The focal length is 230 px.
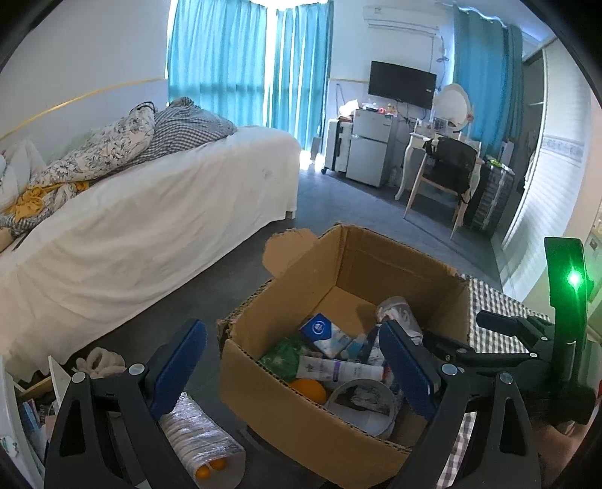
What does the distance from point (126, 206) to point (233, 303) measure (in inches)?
23.42

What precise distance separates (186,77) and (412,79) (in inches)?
93.31

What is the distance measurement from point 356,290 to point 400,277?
9.7 cm

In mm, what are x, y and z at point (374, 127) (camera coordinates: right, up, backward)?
(822, 1283, -1927)

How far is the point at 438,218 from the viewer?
1.856m

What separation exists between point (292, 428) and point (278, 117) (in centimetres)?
352.0

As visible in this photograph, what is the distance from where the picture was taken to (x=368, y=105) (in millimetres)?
1994

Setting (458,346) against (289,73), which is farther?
(289,73)

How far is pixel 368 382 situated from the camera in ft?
0.799

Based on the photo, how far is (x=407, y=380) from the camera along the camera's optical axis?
0.248 feet

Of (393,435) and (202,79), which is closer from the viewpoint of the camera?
(393,435)

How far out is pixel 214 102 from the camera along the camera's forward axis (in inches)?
87.08

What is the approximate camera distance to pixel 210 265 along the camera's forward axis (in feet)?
3.547

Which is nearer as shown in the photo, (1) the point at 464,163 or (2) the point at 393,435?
(2) the point at 393,435

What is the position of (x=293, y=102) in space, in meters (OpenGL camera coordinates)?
(0.022, 2.159, -2.701)

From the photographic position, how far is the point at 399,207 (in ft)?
6.425

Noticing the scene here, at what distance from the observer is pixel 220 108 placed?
2337 millimetres
